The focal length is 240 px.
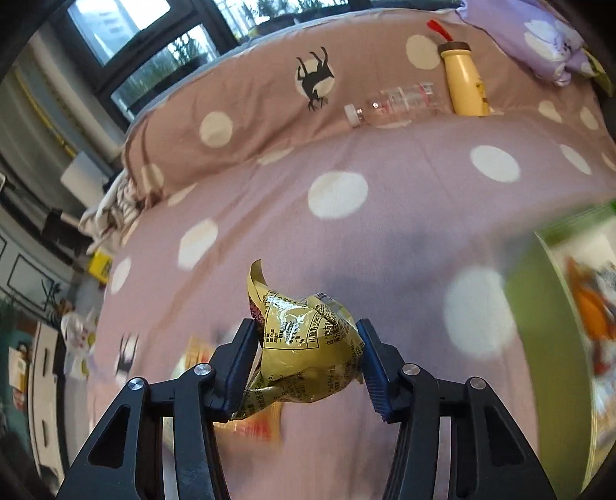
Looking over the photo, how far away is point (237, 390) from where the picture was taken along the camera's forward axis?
7.2 centimetres

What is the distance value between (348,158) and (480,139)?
196 mm

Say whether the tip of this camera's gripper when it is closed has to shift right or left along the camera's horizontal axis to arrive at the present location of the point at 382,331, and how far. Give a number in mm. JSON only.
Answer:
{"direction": "right", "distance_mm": 56}

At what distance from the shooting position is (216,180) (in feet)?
1.229

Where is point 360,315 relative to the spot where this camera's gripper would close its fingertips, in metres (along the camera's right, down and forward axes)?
(0.041, 0.004, 0.051)

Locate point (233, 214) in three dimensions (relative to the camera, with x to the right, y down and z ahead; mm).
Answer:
(-96, -64, 296)

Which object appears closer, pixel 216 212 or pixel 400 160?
pixel 400 160

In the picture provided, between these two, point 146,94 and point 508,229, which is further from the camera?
point 146,94

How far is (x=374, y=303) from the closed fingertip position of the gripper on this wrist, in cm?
7.4

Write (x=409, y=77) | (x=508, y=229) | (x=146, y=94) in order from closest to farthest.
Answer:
(x=508, y=229), (x=409, y=77), (x=146, y=94)

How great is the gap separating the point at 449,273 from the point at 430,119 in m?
0.269

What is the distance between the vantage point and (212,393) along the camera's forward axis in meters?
0.067

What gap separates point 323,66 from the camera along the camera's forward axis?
0.289 meters

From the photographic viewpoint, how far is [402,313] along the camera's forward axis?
0.553 feet

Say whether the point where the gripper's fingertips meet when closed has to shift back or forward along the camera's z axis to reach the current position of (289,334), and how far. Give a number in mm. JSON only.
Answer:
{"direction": "back", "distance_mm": 41}

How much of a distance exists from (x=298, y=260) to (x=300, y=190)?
97mm

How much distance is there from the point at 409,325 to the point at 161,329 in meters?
0.265

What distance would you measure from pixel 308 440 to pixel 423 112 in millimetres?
441

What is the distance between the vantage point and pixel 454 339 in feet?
0.468

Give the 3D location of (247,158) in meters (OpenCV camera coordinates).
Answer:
(-0.110, -0.196, 0.406)

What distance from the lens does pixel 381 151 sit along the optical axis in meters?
0.271

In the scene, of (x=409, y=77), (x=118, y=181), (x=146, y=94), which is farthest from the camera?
(x=146, y=94)

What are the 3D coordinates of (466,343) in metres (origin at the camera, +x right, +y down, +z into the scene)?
(0.117, 0.058, 0.137)

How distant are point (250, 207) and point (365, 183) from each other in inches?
5.70

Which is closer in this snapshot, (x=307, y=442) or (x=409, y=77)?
(x=307, y=442)

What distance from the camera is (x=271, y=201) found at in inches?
11.14

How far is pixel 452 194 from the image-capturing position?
0.203 metres
